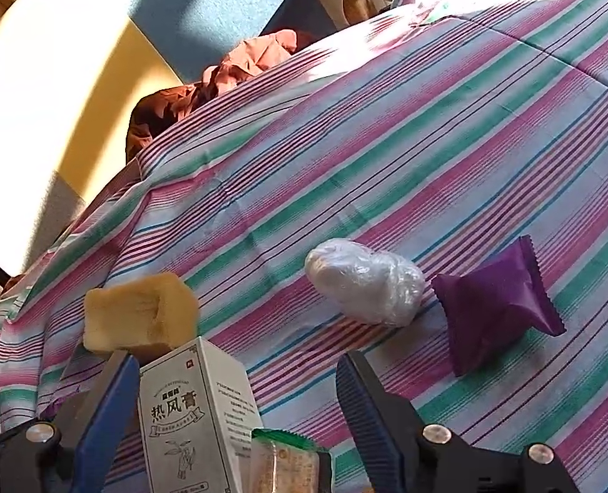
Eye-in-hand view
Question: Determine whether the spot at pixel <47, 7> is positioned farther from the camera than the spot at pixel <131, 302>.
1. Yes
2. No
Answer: 1. Yes

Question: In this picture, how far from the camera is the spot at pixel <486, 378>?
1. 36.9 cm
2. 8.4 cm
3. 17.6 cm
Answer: 3. 17.6 cm

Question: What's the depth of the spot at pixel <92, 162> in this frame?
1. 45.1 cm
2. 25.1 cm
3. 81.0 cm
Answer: 3. 81.0 cm

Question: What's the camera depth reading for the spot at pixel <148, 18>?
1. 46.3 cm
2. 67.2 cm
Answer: 2. 67.2 cm

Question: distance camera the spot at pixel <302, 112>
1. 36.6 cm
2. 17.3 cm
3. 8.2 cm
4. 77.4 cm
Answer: 1. 36.6 cm

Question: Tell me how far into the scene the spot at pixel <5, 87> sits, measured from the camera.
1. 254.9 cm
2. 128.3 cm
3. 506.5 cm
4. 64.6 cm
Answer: 4. 64.6 cm

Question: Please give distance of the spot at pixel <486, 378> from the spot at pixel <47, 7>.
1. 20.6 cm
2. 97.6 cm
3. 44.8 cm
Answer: 2. 97.6 cm

